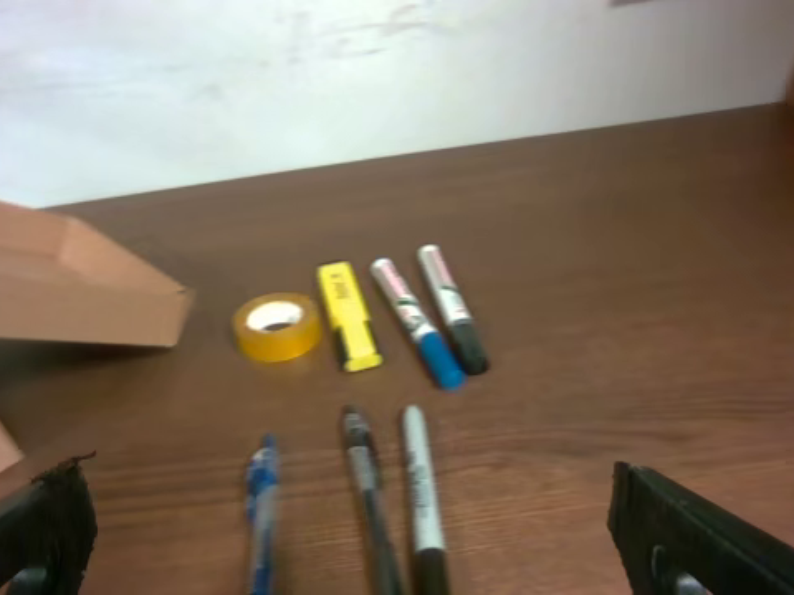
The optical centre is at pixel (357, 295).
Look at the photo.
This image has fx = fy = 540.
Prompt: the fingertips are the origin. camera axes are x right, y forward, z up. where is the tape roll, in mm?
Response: (-57, 281, 17)

